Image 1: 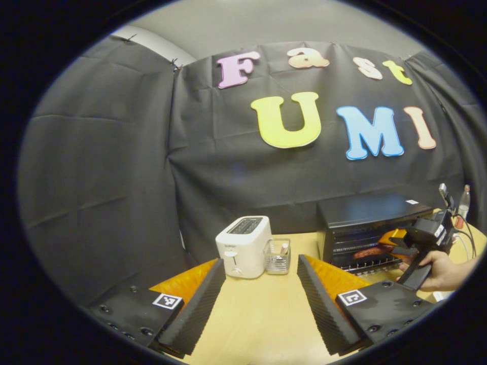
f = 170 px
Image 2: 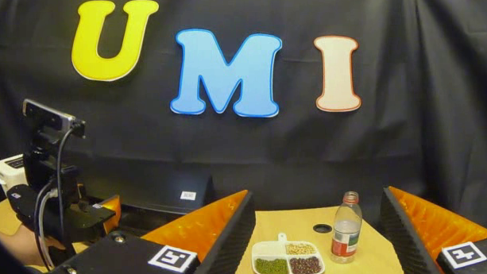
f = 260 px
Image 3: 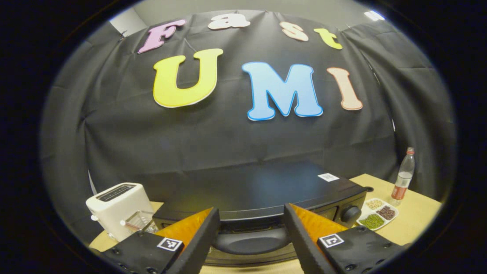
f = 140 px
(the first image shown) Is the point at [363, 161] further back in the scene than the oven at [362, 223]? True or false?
True
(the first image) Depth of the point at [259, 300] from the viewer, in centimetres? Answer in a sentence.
The camera is 33.3 cm from the point at [259, 300].
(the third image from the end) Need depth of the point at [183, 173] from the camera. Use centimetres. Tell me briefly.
Looks like 83.2 cm.
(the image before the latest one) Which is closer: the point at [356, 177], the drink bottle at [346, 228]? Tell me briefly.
the drink bottle at [346, 228]
